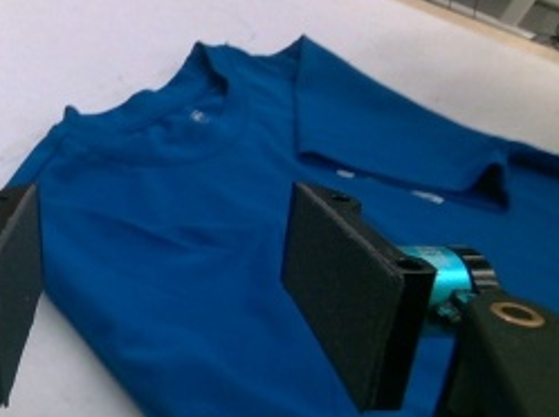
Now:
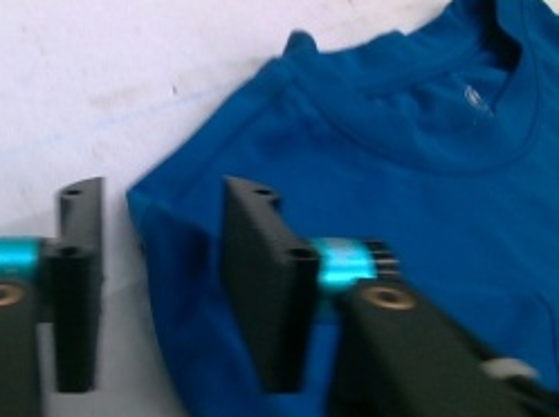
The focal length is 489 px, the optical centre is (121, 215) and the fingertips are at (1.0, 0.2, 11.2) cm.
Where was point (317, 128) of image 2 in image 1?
[89, 158]
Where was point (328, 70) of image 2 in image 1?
[90, 123]
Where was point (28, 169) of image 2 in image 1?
out of view
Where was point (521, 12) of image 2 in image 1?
[229, 59]
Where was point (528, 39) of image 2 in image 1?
[236, 73]
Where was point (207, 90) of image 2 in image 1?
[22, 153]
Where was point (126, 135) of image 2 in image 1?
out of view
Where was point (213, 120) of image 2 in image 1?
[21, 169]
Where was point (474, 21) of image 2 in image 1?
[202, 71]
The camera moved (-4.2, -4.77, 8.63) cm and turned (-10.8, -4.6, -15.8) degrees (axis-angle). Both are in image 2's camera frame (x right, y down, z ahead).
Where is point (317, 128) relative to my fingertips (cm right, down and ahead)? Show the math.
In image 1: (89, 158)
Lens distortion: small
With the camera's turn undone = (89, 158) rotated by (10.8, 4.6, 15.8) degrees = (158, 61)
Shift in x = 158 - 317 = -159 px
Pixels from centre = 158 - 121 = 37 px
Depth = (focal length * move right - pixels from centre * move ahead) / shift = (489 * (-4.2) - 37 * 8.63) / (-159) = (-2053.8 - 319.31) / (-159) = -2373.11 / (-159) = 14.9 cm
Right of the camera = (x - centre x) * depth / focal length = (317 - 121) * 14.9 / 489 = 6.0 cm
Down from the camera = (y - centre y) * depth / focal length = (128 - 215) * 14.9 / 489 = -2.7 cm
From the fingertips = (right, down, depth) - fingertips = (6.0, -2.7, 14.9) - (1.0, 0.2, 11.2) = (5.0, -2.9, 3.7) cm
Would the fingertips close on that exact spot? no
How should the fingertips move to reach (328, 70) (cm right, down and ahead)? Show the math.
In image 1: (90, 123)
Lens distortion: small
With the camera's turn undone = (90, 123) rotated by (10.8, 4.6, 15.8) degrees = (169, 24)
Shift in x = 169 - 328 = -159 px
Pixels from centre = 169 - 121 = 48 px
Depth = (focal length * move right - pixels from centre * move ahead) / shift = (489 * (-4.2) - 48 * 8.63) / (-159) = (-2053.8 - 414.24) / (-159) = -2468.04 / (-159) = 15.5 cm
Right of the camera = (x - centre x) * depth / focal length = (328 - 121) * 15.5 / 489 = 6.6 cm
Down from the camera = (y - centre y) * depth / focal length = (70 - 215) * 15.5 / 489 = -4.6 cm
From the fingertips = (right, down, depth) - fingertips = (6.6, -4.6, 15.5) - (1.0, 0.2, 11.2) = (5.6, -4.8, 4.3) cm
Would the fingertips close on that exact spot? no
